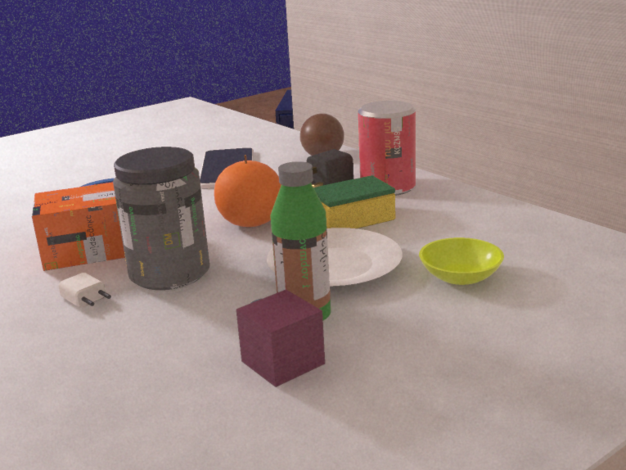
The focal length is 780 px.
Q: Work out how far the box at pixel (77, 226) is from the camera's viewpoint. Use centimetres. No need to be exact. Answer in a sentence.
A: From the lens, the box at pixel (77, 226) is about 85 cm away.
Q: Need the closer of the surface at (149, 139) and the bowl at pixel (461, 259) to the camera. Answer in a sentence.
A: From the camera's viewpoint, the closer of the surface at (149, 139) and the bowl at pixel (461, 259) is the bowl at pixel (461, 259).
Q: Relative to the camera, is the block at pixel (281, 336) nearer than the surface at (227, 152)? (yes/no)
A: yes
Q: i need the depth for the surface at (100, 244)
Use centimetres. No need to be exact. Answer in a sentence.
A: The surface at (100, 244) is at a depth of 86 cm.
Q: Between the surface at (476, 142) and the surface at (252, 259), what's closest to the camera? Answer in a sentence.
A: Weighing the surface at (476, 142) against the surface at (252, 259) for camera distance, the nearer is the surface at (252, 259).
